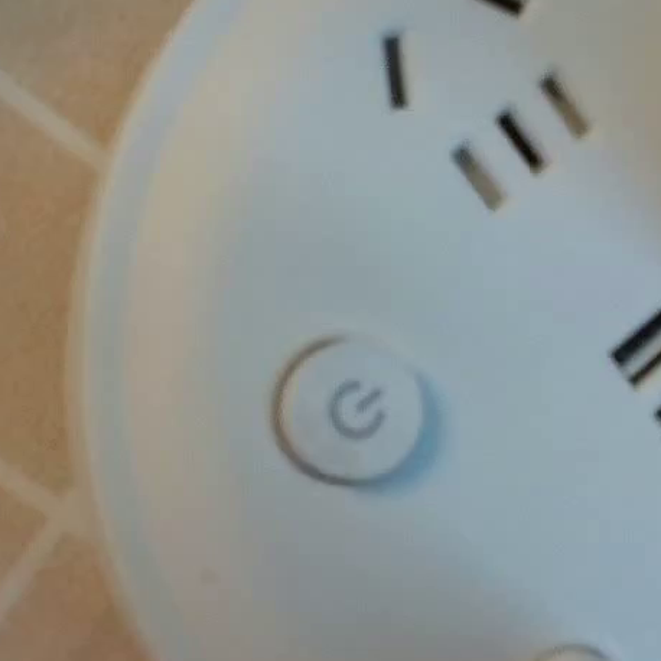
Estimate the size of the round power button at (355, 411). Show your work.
True span ≈ 1.6 cm
Edge pixels: (277, 402), (423, 420)
Span in pixels = √((423 - 277)² + (420 - 402)²) = 147 px
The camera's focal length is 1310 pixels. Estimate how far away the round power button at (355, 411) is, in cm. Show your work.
Distance from the camera = focal length · true span / span in pixels = 1310 · 1.6 / 147 = 14.3 cm
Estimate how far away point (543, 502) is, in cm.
14.2
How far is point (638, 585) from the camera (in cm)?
14.5
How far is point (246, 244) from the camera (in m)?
0.134
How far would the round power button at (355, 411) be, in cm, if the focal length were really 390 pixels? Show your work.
Distance from the camera = focal length · true span / span in pixels = 390 · 1.6 / 147 = 4.2 cm
